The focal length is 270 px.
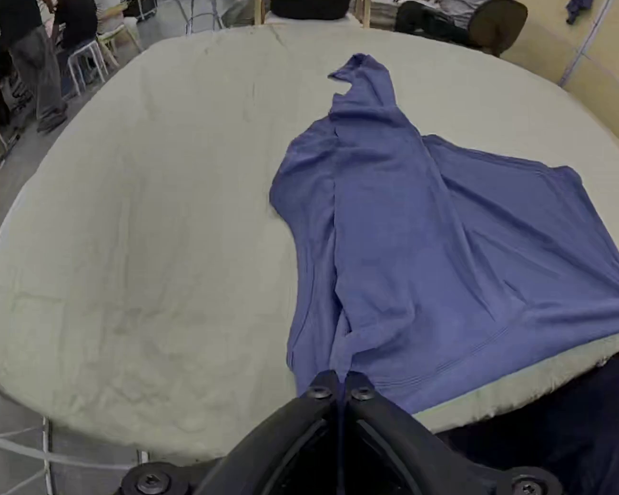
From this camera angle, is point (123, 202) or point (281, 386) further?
point (123, 202)

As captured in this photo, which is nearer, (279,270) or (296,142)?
(279,270)

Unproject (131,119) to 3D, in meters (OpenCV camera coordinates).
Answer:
(-0.357, -0.248, 0.426)

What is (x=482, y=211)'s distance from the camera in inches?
11.97

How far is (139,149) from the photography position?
0.374 metres

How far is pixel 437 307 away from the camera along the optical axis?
23.6cm

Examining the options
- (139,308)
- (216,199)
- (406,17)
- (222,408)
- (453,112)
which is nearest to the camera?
(222,408)

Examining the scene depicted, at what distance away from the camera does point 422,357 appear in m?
0.212

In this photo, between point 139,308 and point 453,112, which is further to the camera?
point 453,112

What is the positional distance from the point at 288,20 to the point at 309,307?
1337mm

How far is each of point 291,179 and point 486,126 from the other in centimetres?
41.8

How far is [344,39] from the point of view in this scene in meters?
0.667

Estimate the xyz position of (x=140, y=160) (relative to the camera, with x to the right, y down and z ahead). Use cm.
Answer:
(-26.6, -13.4, 36.1)

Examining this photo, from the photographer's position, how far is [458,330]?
22.3 centimetres

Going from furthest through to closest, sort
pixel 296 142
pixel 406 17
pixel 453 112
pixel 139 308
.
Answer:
pixel 406 17
pixel 453 112
pixel 296 142
pixel 139 308

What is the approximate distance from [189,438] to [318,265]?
207 millimetres

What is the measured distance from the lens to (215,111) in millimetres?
419

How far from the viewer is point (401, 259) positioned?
0.867ft

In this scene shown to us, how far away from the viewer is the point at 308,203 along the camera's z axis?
307 millimetres

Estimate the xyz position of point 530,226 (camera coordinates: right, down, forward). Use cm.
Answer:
(30.5, -3.2, 29.1)

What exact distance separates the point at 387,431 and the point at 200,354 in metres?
0.210

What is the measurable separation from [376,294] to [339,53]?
0.641 meters

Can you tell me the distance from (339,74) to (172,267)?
48.9cm
